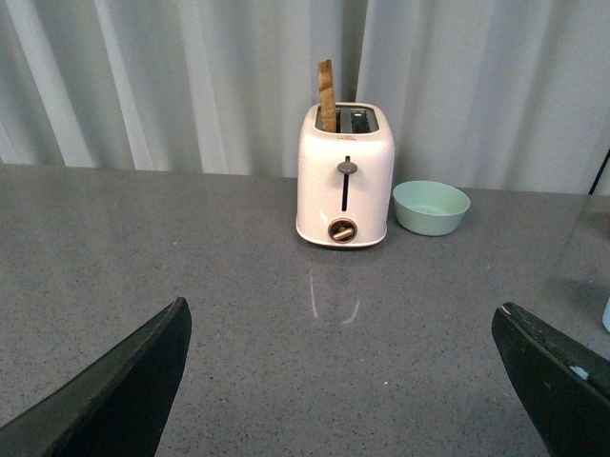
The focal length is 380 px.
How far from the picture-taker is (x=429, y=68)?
644 millimetres

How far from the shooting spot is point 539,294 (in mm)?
482

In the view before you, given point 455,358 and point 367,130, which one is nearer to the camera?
point 455,358

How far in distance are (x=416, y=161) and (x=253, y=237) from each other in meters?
0.365

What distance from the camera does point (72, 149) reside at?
0.791 meters

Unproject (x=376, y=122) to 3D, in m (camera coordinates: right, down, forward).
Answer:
(0.105, -0.164, 0.557)

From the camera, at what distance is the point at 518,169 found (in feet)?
2.415

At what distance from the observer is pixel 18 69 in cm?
72.4

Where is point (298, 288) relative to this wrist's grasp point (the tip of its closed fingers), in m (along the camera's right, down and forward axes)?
(-0.016, 0.049, 0.384)

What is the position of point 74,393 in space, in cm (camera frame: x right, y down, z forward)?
(-4.0, 2.8, 6.6)

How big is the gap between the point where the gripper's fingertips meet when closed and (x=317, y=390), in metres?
0.286

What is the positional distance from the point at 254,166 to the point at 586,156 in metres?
0.633

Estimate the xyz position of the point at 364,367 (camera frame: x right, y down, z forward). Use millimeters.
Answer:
(60, 135, 381)

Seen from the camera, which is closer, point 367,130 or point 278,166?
point 367,130

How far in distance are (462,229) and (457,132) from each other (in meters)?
0.193

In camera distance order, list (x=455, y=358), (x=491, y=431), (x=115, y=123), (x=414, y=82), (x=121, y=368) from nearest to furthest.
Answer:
1. (x=121, y=368)
2. (x=491, y=431)
3. (x=455, y=358)
4. (x=414, y=82)
5. (x=115, y=123)

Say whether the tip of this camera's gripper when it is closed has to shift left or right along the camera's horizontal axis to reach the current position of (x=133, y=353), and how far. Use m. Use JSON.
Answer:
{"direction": "left", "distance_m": 0.043}

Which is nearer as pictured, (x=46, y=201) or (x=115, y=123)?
(x=46, y=201)

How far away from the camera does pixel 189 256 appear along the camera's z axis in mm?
544

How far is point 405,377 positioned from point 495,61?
0.546 metres

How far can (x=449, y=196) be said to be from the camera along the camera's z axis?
25.72 inches

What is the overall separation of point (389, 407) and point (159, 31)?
27.29 inches

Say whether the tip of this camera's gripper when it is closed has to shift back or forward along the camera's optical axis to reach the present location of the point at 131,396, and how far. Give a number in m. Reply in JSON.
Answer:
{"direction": "back", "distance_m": 0.029}

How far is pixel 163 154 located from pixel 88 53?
21.9 centimetres

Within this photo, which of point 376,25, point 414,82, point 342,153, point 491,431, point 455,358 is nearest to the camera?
point 491,431

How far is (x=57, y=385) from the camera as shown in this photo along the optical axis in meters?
0.359

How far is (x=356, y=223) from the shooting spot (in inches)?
20.31
